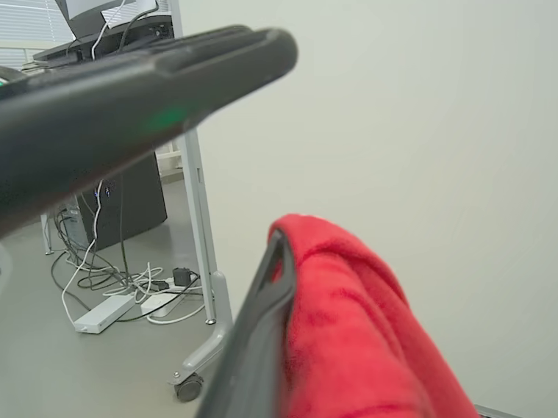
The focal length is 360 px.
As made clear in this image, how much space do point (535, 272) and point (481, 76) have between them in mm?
311

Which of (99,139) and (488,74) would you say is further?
(488,74)

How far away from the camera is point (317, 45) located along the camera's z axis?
625 mm

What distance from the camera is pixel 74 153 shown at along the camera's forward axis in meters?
0.063

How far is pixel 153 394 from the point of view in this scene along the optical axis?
0.875 metres

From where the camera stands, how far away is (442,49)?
52.1 cm

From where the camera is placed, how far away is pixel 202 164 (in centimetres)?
85.6

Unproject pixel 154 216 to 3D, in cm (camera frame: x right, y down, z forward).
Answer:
(-77.1, 4.8, 227.7)

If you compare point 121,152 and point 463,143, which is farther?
point 463,143

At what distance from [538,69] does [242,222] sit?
2.022ft

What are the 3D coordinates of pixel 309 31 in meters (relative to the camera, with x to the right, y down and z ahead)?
(0.052, -0.307, 0.627)

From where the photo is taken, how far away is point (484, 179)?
1.756ft

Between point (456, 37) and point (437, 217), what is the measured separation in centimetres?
27.8

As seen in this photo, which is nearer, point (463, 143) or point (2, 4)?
point (463, 143)

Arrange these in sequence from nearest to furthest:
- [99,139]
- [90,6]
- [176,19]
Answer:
[99,139], [176,19], [90,6]

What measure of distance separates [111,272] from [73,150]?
66.34 inches

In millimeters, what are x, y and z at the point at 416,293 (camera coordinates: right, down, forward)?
(254, 157, 648)

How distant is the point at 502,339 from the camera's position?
1.916 ft

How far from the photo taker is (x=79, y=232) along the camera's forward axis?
1.829m

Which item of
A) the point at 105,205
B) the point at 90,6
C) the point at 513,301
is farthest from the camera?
the point at 105,205

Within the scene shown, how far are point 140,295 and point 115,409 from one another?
0.555m

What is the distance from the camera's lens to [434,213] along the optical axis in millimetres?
591

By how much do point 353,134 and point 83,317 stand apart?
42.80 inches
